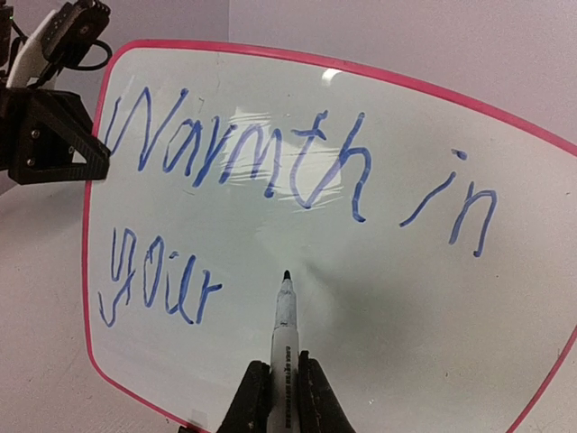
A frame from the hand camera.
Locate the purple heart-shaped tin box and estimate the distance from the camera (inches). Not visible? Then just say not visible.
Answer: not visible
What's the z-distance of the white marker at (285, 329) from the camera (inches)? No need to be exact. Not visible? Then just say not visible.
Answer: 4
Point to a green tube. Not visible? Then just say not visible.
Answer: not visible
